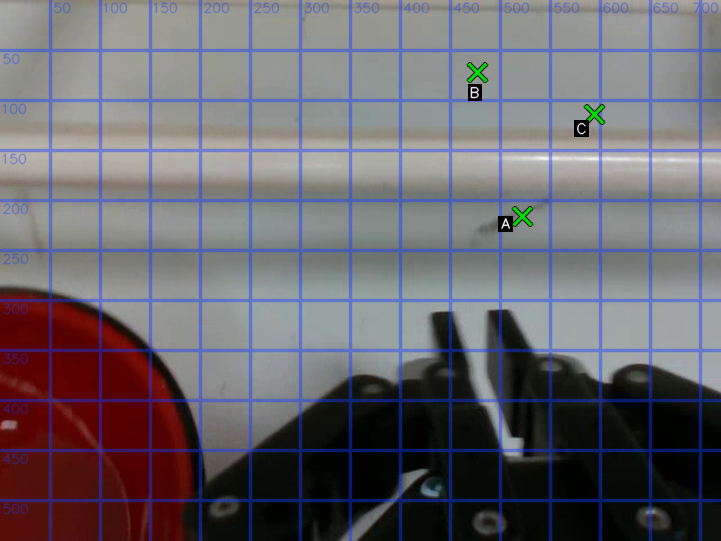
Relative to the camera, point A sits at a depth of 269 mm.
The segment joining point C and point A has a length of 60 mm.
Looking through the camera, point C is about 290 mm away.
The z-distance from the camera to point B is 298 mm.
